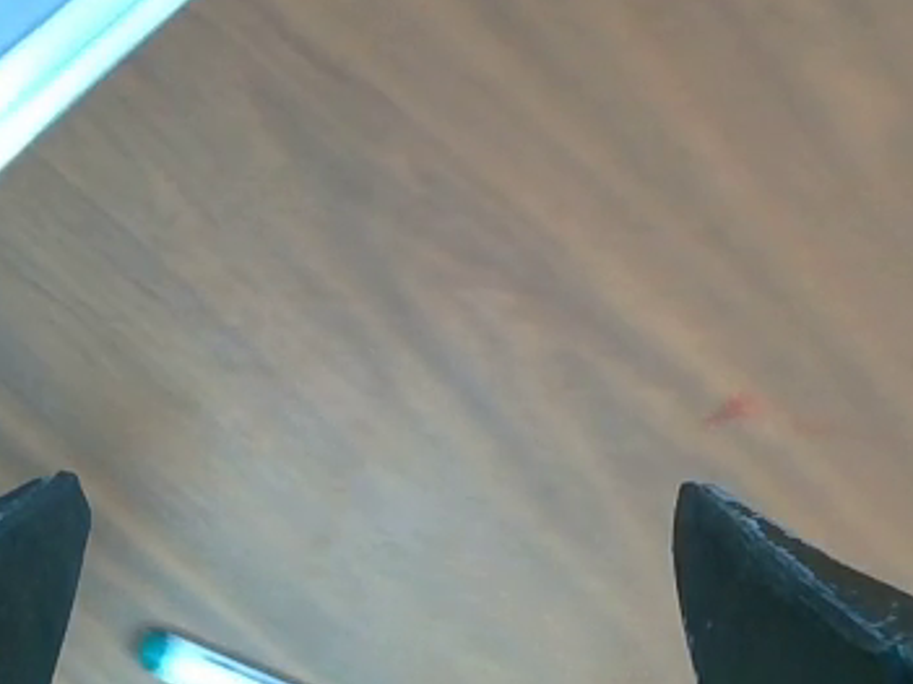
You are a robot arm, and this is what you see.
(1) Range to the white pen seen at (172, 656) (m)?
Solution: 0.295 metres
(2) Looking at the image, is the white pen situated on the gripper's left or right?
Solution: Left
